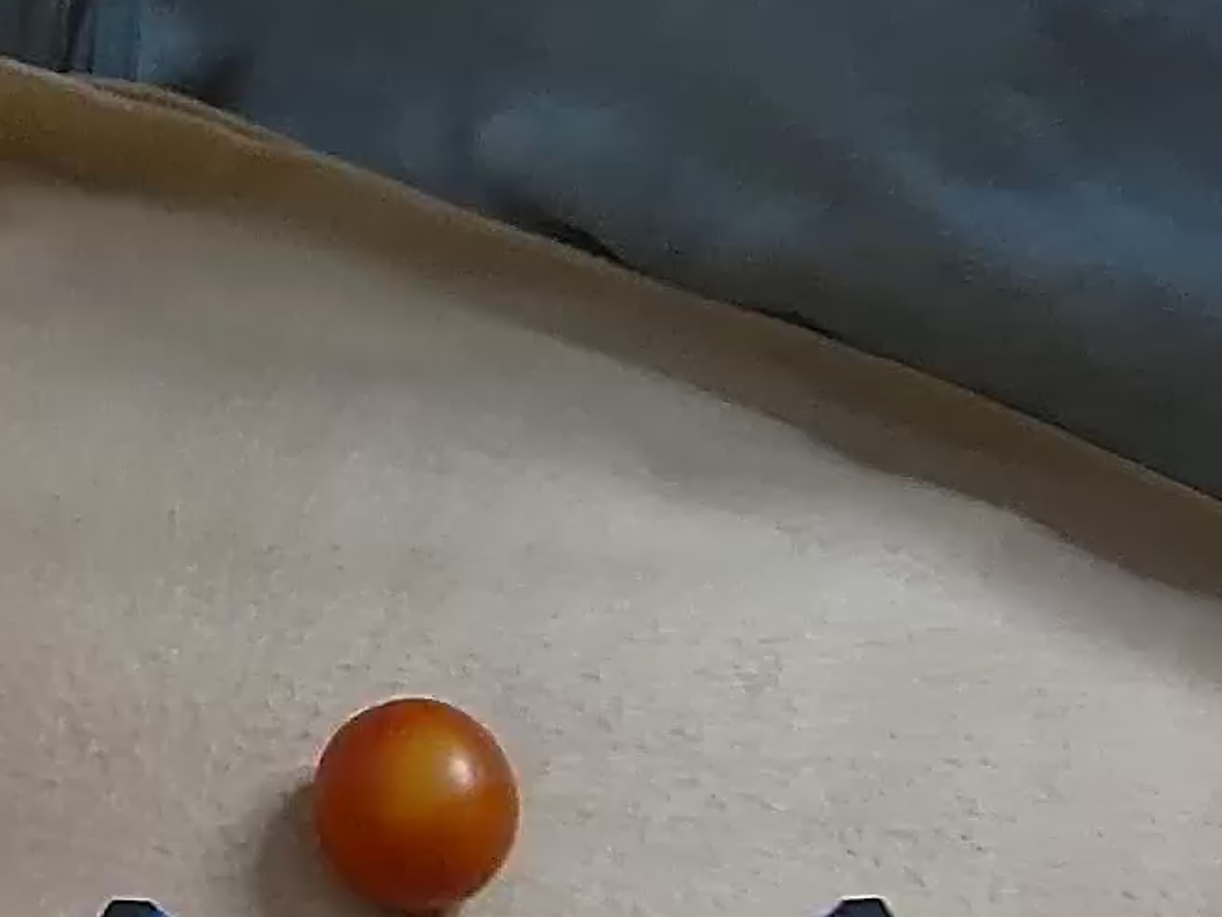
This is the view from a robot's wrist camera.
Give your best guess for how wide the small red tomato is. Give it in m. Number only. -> 0.031
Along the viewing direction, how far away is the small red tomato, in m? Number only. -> 0.164
